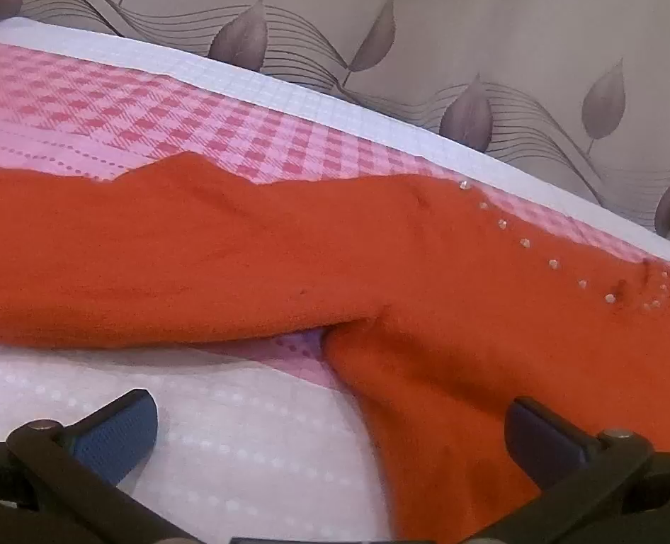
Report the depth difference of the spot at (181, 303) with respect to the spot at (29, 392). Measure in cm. around 3.0 cm
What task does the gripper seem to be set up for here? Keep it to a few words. Probably folding or arranging clothing.
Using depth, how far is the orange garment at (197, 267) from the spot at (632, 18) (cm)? around 51.2 cm
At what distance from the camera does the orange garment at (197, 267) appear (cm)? around 20.5 cm
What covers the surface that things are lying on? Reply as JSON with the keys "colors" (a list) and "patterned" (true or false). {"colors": ["pink", "white"], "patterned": true}
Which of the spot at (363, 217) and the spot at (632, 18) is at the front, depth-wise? the spot at (363, 217)
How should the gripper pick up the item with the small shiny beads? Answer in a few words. Pinch the fabric gently, avoiding the beads.
